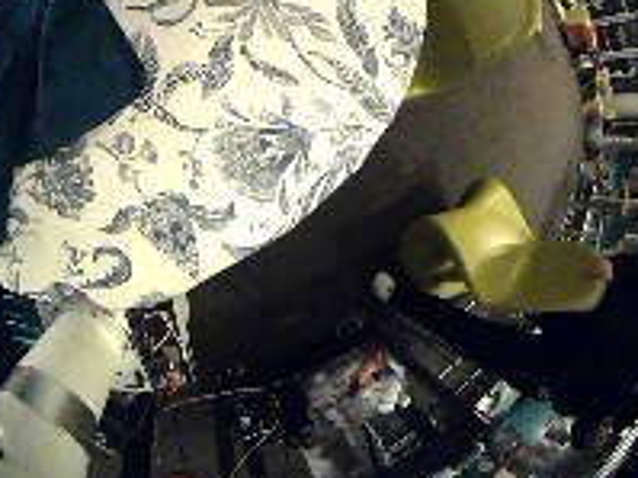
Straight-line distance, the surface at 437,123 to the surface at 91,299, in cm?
Approximately 148.6 cm.
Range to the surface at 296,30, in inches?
Approximately 6.8 in.
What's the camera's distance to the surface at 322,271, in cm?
Approximately 117.3 cm.
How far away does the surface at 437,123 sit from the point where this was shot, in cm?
Approximately 115.8 cm.
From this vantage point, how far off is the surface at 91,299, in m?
Approximately 0.172 m.
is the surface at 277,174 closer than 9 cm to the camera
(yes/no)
No.
